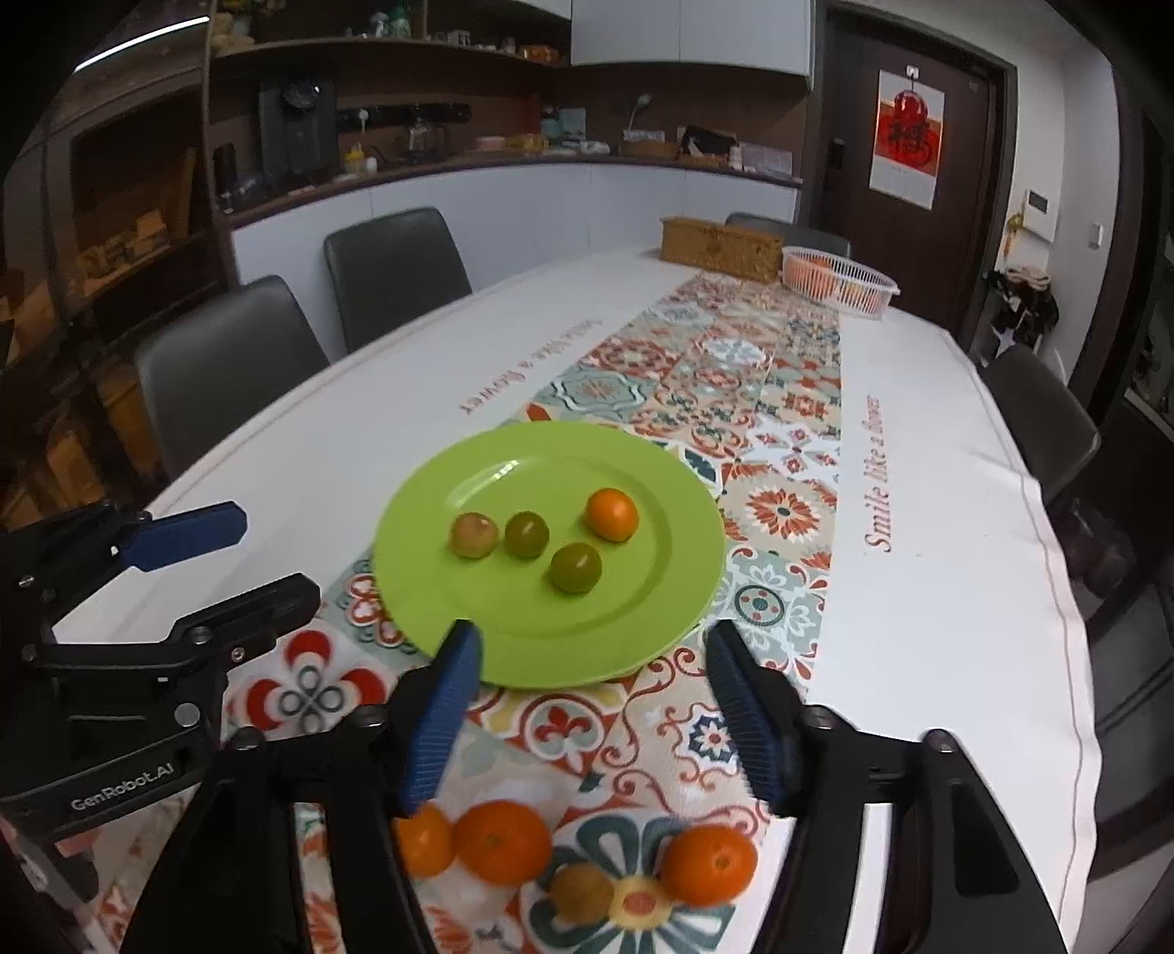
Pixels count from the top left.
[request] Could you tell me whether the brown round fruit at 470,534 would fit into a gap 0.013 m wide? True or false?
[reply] false
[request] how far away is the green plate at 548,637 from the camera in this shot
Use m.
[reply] 0.230 m
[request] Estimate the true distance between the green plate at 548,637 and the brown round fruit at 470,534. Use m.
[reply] 0.078 m
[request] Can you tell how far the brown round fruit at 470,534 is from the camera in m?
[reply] 0.262 m
